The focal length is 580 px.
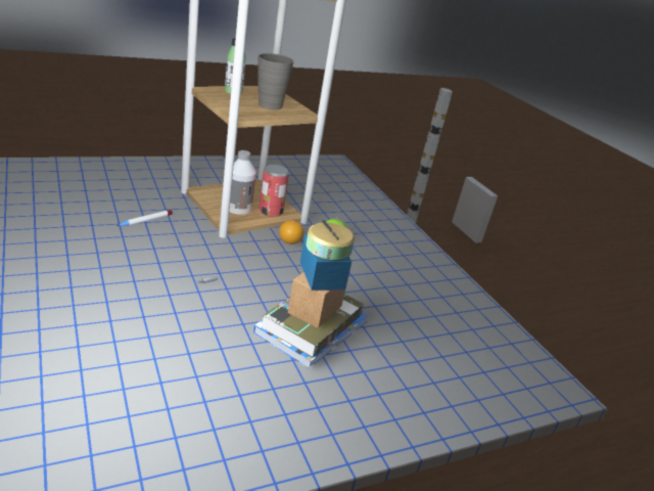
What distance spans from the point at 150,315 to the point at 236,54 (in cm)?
55.2

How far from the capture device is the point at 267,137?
1627 mm

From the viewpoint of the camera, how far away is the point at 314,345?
3.459ft

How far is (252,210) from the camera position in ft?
5.014

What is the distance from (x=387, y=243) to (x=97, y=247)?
70.7cm

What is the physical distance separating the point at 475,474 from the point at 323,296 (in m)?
1.209

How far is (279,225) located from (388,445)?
71.0 centimetres

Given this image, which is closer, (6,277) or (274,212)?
(6,277)

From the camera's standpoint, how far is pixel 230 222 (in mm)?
1453

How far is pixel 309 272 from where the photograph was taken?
3.523 feet

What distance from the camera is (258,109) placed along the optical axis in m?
1.372

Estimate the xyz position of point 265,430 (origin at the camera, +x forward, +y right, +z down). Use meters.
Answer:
(0.930, -0.099, 0.295)

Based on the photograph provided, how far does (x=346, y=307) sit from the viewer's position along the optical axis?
1170 millimetres

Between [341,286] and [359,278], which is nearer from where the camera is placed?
[341,286]

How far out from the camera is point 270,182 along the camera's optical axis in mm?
1463

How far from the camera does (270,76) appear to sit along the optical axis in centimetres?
134.0

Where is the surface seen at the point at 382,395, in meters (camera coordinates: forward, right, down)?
(1.042, 0.100, 0.268)

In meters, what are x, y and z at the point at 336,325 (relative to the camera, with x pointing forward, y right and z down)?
(1.114, 0.019, 0.153)

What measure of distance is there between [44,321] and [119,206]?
46.4 cm

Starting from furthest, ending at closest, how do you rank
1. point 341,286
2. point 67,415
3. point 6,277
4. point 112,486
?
point 6,277, point 341,286, point 67,415, point 112,486

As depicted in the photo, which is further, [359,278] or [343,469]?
[359,278]

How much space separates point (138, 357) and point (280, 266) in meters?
0.421

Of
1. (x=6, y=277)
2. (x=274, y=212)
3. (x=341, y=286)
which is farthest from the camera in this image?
(x=274, y=212)
